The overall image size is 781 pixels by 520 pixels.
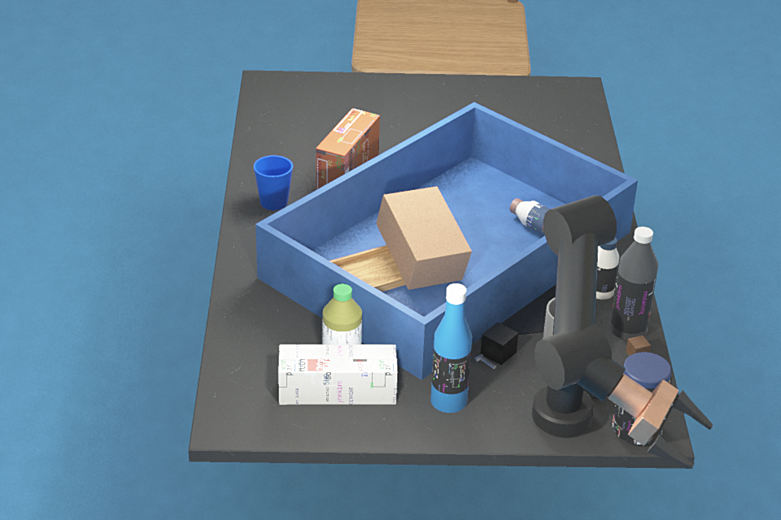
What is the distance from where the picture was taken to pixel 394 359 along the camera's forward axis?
2413mm

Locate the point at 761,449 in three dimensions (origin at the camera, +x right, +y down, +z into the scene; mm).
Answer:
(809, 415, 3238)

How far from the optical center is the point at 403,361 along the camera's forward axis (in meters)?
2.494

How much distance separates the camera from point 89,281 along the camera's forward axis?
3651 mm

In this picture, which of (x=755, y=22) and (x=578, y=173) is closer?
(x=578, y=173)

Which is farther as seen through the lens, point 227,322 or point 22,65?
point 22,65

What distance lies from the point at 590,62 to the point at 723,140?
55.1 cm

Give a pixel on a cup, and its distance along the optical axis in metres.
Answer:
[273, 181], 2.816 metres

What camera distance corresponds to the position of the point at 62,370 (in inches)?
133.23

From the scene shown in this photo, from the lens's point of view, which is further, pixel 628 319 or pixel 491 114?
pixel 491 114

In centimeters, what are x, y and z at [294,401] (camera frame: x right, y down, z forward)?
(-15.7, 23.2, 241.9)

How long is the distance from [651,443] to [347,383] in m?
0.557

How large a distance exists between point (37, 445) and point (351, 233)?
0.900 m

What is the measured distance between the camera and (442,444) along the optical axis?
235.9 cm

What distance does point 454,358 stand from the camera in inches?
92.50

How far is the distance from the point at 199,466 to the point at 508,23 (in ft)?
4.709

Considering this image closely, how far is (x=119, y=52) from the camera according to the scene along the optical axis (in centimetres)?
458.0

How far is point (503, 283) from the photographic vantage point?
2548mm
